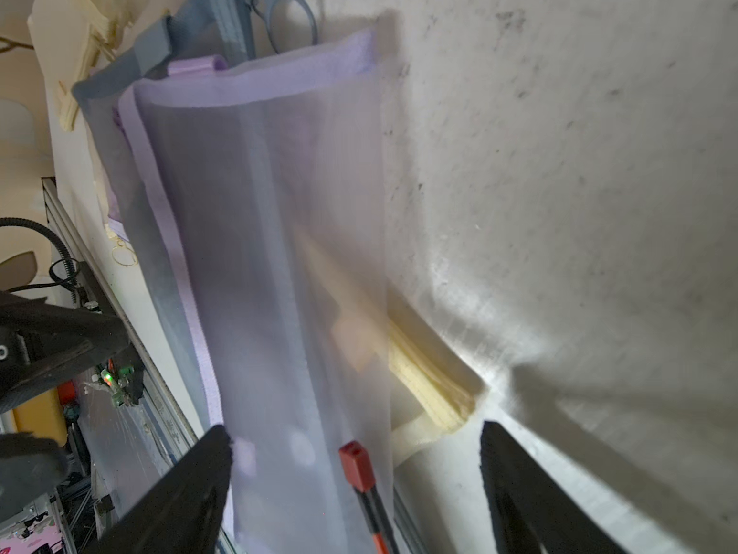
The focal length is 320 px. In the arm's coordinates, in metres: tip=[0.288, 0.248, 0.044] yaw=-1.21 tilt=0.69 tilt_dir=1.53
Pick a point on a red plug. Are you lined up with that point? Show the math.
Red plug: at (353, 456)
Going straight down, the gripper lands at: (403, 390)
Error right in the image ≈ -0.012 m
Error up in the image ≈ -0.022 m
Image right, in the arm's axes = (cos(yaw), sin(yaw)) = (cos(-1.21), sin(-1.21)) = (0.353, -0.936)
Image up, in the arm's axes = (-sin(yaw), cos(yaw)) = (0.936, 0.353)
Move = error right × image right + error up × image up = -0.012 × (0.353, -0.936) + (-0.022) × (0.936, 0.353) = (-0.025, 0.003) m
New position = tip + move = (0.288, 0.248) + (-0.025, 0.003) = (0.263, 0.251) m
Distance to move = √((-0.025)² + 0.003²) = 0.025 m
Lined up (within 0.02 m)? 0.025 ≥ 0.02, so no
